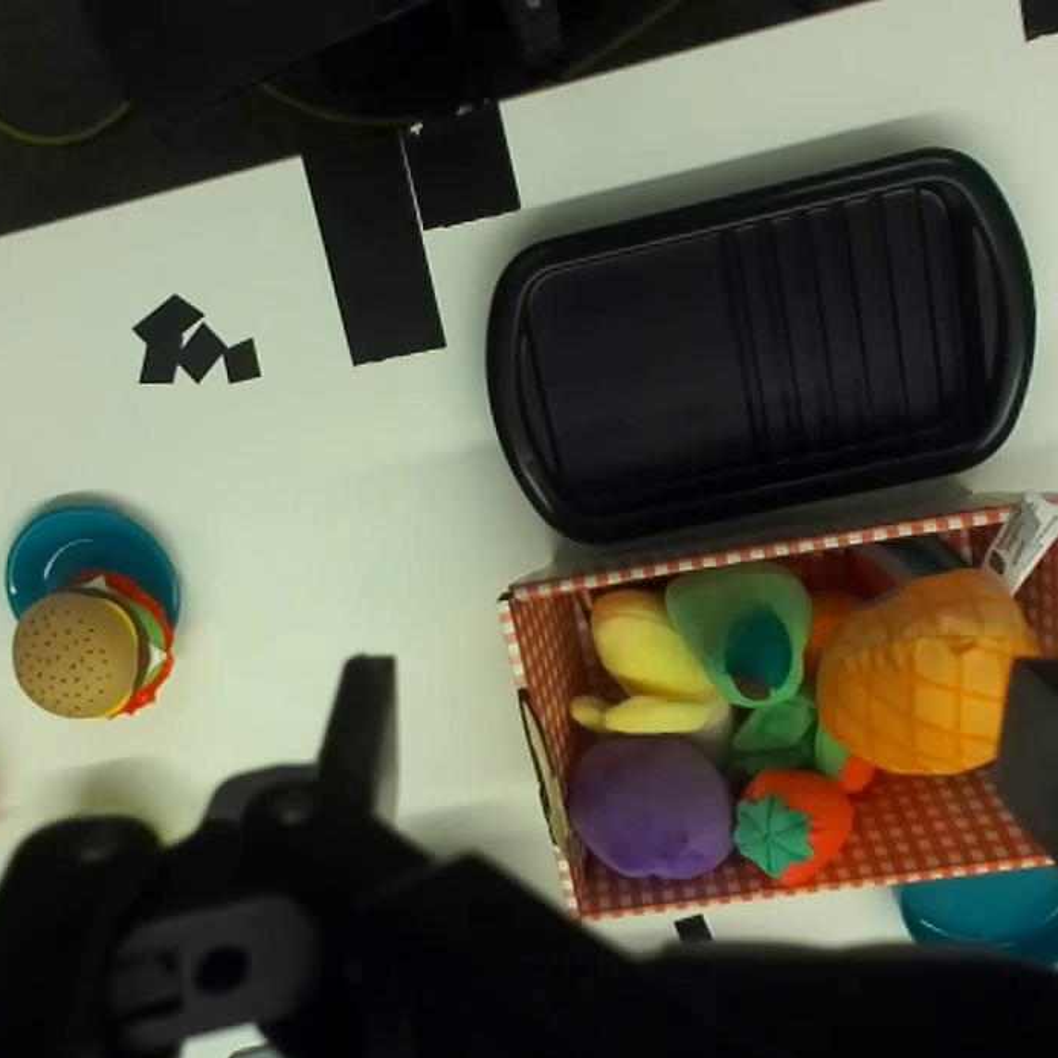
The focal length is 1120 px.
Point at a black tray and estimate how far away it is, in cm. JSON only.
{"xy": [759, 348], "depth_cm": 56.3}
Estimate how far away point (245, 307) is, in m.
0.59
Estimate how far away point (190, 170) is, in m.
1.36
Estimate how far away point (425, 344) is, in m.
0.58
